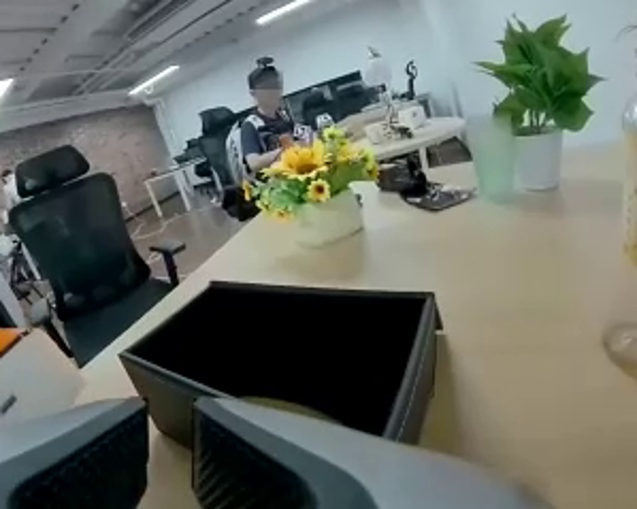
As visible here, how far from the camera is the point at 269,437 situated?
78mm

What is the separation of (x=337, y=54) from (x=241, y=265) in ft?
16.253

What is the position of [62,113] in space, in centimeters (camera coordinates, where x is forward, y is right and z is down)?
(347.6, -360.0, -219.2)

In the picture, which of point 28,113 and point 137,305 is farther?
point 28,113

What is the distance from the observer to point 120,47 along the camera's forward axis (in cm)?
336.7

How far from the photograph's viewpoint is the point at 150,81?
13.579 feet

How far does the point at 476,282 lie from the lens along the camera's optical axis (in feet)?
1.308

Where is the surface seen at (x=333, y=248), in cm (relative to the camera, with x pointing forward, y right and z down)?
(57.5, 2.6, -1.1)

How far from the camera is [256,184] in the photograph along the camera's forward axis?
581 millimetres

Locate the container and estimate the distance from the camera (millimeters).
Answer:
(297,341), 283 millimeters

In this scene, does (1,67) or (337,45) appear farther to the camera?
(337,45)

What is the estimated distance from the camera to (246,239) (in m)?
0.717

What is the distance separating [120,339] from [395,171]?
64.3 cm

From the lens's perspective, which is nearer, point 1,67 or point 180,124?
point 1,67

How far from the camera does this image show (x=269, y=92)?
188.8cm

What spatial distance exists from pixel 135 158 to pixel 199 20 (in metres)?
2.349

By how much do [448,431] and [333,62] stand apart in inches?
206.93

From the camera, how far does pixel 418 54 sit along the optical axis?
4.337 meters
